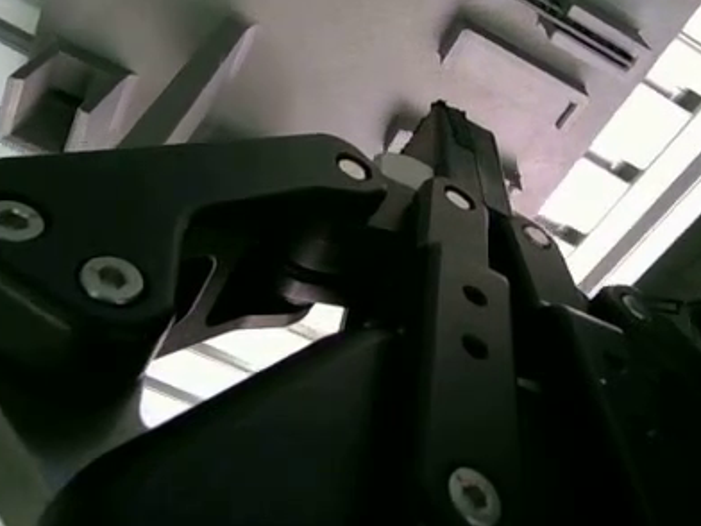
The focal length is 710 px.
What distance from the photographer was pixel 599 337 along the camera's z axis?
96mm

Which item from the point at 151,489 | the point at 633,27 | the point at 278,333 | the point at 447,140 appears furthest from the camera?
the point at 278,333

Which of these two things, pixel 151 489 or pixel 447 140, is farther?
pixel 447 140

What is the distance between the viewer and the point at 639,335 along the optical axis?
111mm

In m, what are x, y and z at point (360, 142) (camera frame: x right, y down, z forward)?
(0.004, -0.051, 0.295)

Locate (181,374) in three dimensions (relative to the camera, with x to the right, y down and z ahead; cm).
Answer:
(-9.1, 6.0, 39.9)

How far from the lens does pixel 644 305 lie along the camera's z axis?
0.121 meters

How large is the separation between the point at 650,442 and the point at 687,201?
0.837ft

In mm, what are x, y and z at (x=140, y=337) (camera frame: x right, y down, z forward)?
(-21, 7, 73)

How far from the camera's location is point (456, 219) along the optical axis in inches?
4.43

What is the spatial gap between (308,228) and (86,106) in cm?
18.1

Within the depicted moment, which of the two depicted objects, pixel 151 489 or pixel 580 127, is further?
pixel 580 127

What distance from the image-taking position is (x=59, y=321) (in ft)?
0.228

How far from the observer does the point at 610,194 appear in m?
0.305

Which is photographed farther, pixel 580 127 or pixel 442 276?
pixel 580 127

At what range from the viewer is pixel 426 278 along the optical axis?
9.3 centimetres

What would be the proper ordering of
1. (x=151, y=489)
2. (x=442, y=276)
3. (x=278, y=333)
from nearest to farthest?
(x=151, y=489), (x=442, y=276), (x=278, y=333)

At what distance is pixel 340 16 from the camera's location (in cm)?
26.2

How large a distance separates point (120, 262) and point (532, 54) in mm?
222

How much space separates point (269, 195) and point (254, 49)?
19.2 centimetres

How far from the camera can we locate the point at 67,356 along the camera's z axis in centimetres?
7.2

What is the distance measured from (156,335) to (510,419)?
0.125 ft

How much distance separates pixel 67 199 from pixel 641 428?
0.232 feet
